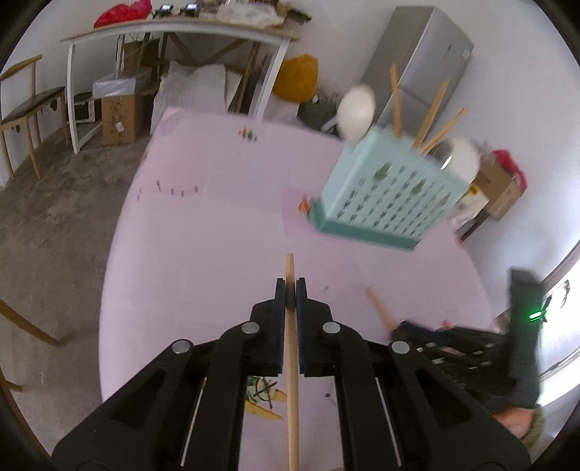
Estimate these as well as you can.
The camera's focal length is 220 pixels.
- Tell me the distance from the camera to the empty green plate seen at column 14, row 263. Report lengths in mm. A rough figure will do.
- no empty green plate in view
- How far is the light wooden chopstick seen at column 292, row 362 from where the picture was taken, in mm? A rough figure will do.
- 109 mm
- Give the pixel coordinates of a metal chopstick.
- not in the image
